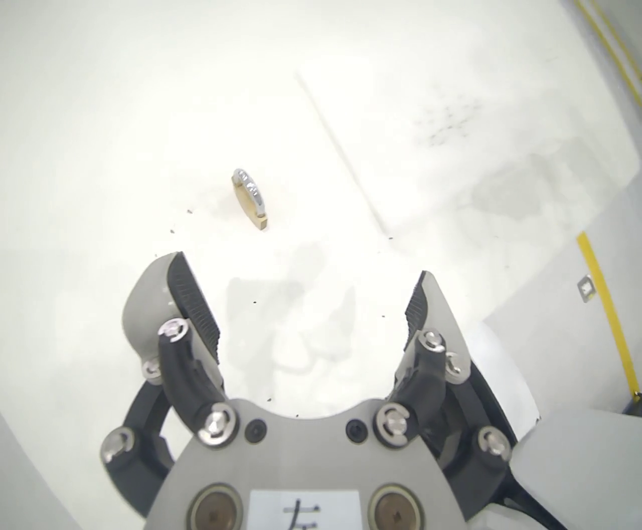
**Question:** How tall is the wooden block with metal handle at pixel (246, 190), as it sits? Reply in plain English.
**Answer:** It's 6.0 cm tall.

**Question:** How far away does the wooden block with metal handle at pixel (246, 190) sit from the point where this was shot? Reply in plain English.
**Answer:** Looks like 18.5 cm.

